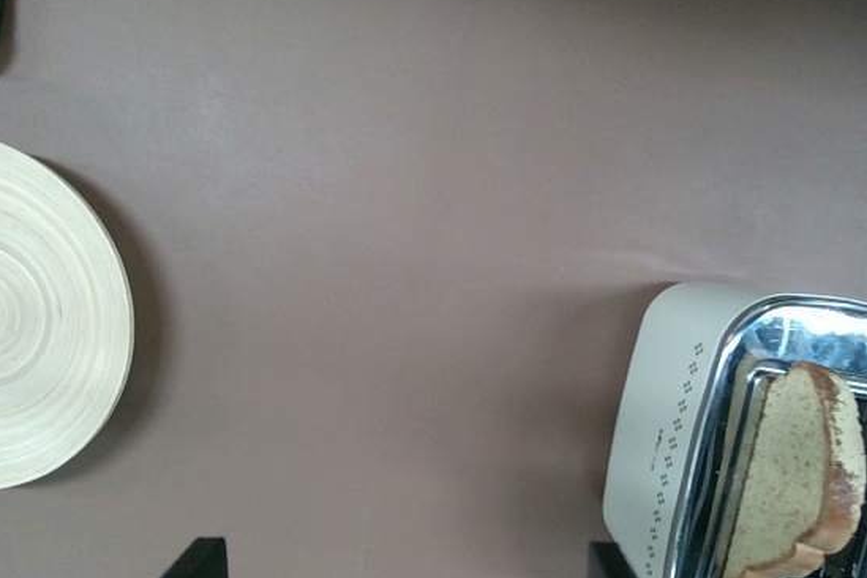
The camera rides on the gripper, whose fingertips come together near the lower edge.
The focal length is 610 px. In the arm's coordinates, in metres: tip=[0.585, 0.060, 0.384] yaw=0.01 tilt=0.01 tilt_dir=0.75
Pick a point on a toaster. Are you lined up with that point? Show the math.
Toaster: pixel (662, 442)
Going straight down, the gripper lands at: (435, 351)
Gap right in the image ≈ 0.163 m
Gap up in the image ≈ -0.053 m
Image right, in the arm's axes = (cos(yaw), sin(yaw)) = (cos(0.01), sin(0.01)) = (1.000, 0.010)
Image up, in the arm's axes = (-sin(yaw), cos(yaw)) = (-0.010, 1.000)
Move = gap right × image right + gap up × image up = 0.163 × (1.000, 0.010) + (-0.053) × (-0.010, 1.000) = (0.164, -0.051) m
New position = tip + move = (0.585, 0.060) + (0.164, -0.051) = (0.749, 0.009) m
Length of the move = √(0.164² + (-0.051)²) = 0.172 m
Lined up (within 0.02 m)? 0.172 ≥ 0.02, so no
